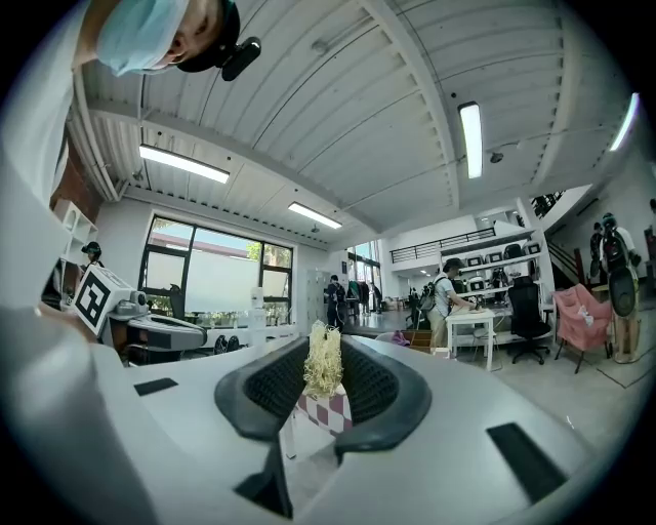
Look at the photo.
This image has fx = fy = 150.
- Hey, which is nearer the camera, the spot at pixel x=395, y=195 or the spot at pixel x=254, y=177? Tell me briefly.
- Should be the spot at pixel x=254, y=177.
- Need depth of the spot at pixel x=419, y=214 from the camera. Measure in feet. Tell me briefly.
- Roughly 10.5 ft.
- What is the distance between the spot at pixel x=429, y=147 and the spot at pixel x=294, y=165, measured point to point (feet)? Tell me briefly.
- It's about 6.1 ft.
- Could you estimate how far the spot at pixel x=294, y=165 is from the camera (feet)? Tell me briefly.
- About 6.5 ft from the camera.
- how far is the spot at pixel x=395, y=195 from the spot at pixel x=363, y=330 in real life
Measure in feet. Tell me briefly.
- ~10.2 ft
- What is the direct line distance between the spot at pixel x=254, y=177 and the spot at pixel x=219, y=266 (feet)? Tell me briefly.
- Approximately 7.1 ft.
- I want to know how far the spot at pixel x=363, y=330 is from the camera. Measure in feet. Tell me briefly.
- 11.7 ft, roughly.
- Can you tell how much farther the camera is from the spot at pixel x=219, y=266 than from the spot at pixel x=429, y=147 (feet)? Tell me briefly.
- By about 5.2 ft.
